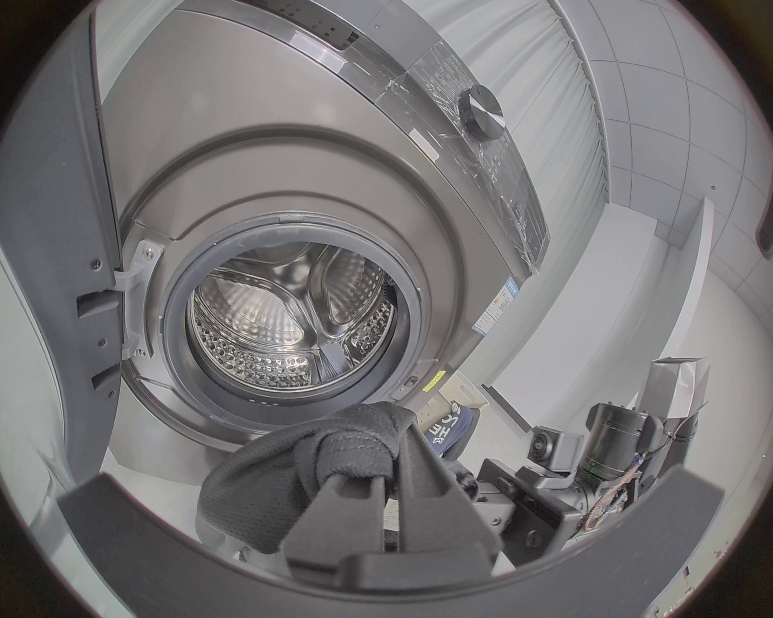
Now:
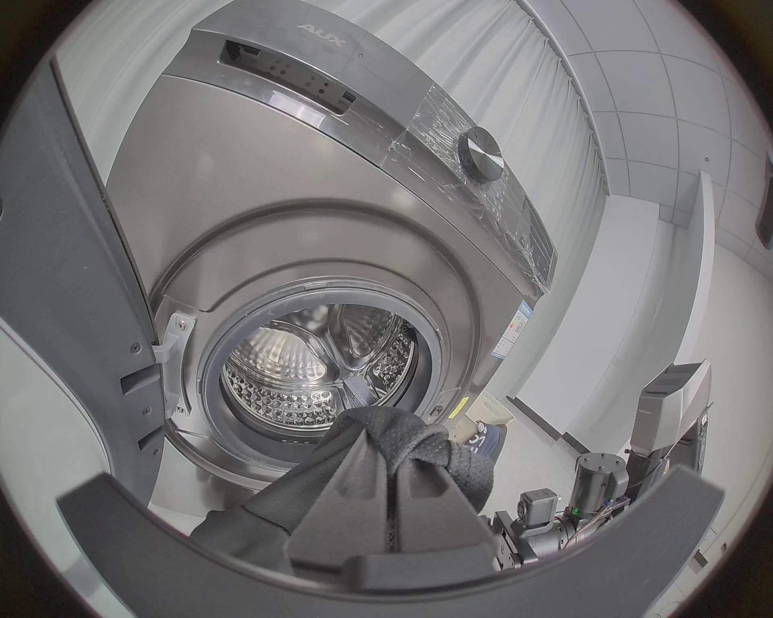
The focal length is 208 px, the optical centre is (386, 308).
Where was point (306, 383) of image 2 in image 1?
[282, 347]
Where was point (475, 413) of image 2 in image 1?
[450, 393]
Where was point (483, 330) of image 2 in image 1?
[467, 300]
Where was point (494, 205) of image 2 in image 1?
[491, 166]
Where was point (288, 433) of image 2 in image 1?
[258, 392]
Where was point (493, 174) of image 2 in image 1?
[493, 132]
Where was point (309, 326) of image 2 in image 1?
[289, 286]
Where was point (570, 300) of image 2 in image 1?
[555, 298]
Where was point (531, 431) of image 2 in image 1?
[503, 420]
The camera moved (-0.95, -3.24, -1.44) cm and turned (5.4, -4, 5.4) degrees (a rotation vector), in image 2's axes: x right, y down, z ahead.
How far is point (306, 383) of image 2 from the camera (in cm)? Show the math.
Match in image 1: (282, 347)
Lens distortion: small
Without the rotation = (282, 347) rotated by (-5.4, 4, -5.4) degrees = (302, 375)
Parallax in y = 375 - 383 = -8 px, too small to triangulate
Estimated depth ≈ 55.3 cm
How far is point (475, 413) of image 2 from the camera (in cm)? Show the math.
Match in image 1: (450, 393)
Lens distortion: too large to triangulate
Estimated depth ≈ 96.1 cm
